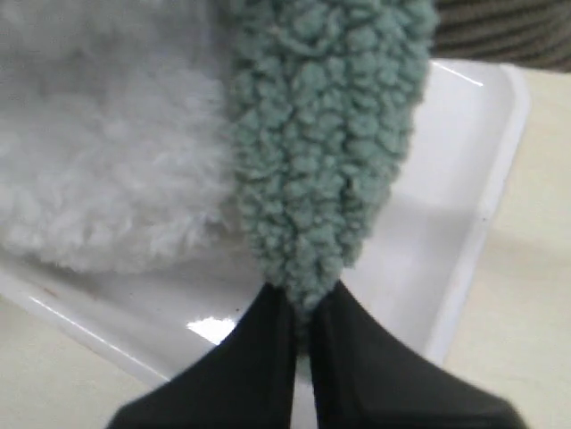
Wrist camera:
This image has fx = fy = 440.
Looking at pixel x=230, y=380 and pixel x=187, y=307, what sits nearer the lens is pixel x=230, y=380.
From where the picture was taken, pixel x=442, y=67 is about 8.4 inches away.
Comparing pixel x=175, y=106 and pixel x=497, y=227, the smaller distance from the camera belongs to pixel x=175, y=106.
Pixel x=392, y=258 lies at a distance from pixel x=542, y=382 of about 2.6 inches.
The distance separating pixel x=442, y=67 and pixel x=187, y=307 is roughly 6.3 inches.
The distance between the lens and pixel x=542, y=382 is 6.2 inches.
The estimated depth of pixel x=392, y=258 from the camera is 6.8 inches.
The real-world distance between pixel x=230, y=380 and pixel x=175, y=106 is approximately 1.9 inches.
